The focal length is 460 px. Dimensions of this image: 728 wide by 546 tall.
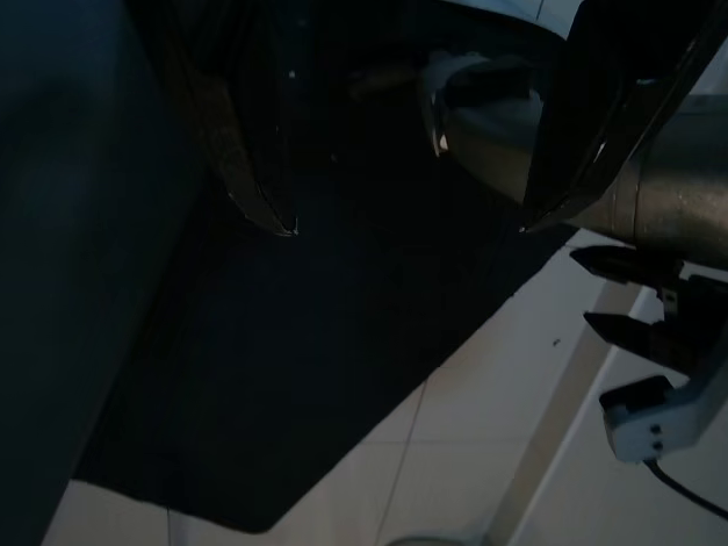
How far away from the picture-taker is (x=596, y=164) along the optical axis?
0.081 meters

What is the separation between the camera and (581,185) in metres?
0.085

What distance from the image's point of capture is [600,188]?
88 millimetres

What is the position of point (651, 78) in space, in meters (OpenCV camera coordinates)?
(0.041, -0.028, 0.066)

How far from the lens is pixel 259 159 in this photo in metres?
0.082

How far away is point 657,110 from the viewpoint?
0.230ft

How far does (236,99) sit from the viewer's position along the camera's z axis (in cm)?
7.0

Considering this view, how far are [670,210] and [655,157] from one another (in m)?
0.027

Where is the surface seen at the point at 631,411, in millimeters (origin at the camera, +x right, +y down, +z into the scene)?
(138, 72, 236)

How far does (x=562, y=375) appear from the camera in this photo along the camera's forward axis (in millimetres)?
986

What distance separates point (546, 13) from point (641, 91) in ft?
2.638

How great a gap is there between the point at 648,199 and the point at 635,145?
186mm

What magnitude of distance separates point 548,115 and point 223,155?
2.59 inches

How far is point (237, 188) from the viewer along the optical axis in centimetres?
8.6
